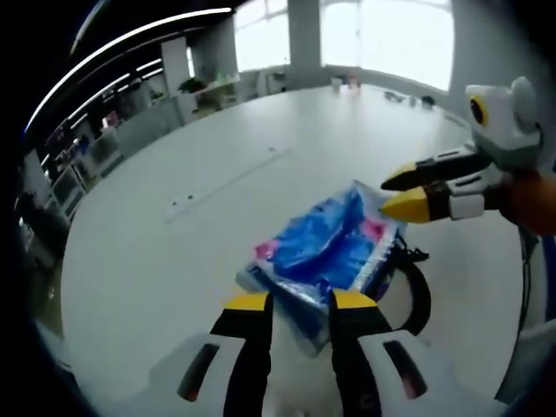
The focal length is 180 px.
Looking through the camera, pixel (330,83) is about 2.12 metres away.
The range from the camera to pixel (209,76) is 3.72 metres.
The estimated distance from pixel (209,76) to pixel (366,117) is 5.48 metres.
Comparing pixel (201,113) with pixel (293,311), the nearer to the camera is pixel (293,311).
